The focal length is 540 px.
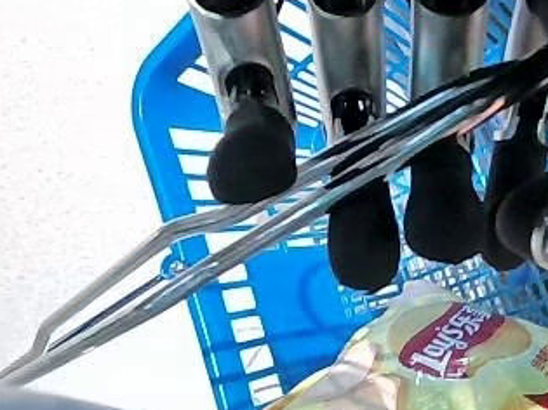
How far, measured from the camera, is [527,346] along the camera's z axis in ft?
0.79

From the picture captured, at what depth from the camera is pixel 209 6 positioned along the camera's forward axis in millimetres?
119

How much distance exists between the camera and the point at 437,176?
12.5 cm

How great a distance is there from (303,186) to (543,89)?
0.06 m

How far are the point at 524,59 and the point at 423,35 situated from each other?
2.4 cm

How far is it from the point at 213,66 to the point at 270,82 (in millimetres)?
13

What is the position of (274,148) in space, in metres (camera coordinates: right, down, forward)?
(0.000, -0.011, 0.114)

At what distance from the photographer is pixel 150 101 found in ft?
1.11

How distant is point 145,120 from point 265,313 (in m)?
0.13

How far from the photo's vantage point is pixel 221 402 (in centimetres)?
28.7

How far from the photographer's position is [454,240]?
123 millimetres

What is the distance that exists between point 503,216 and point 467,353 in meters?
0.16

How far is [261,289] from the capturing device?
34.1 centimetres

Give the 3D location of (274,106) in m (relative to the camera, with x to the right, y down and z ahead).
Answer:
(0.000, -0.022, 0.127)

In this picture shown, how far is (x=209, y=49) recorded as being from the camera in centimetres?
12.7

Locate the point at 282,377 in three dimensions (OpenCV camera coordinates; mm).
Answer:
(5, 103, 317)

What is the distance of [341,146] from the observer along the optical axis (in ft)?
0.40
